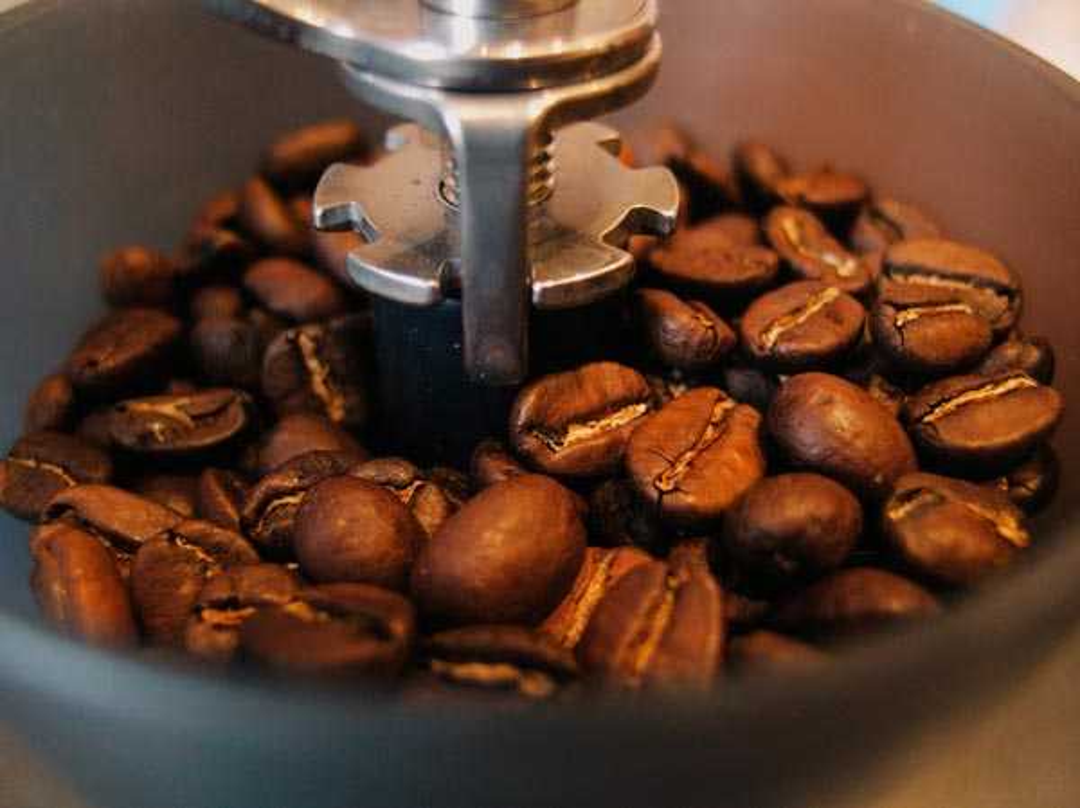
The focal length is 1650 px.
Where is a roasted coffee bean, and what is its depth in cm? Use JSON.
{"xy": [503, 555], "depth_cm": 10.3}
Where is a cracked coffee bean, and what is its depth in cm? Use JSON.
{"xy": [333, 632], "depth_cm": 9.4}
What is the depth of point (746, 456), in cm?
11.4
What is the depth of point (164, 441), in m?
0.13
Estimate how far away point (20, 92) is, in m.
0.13
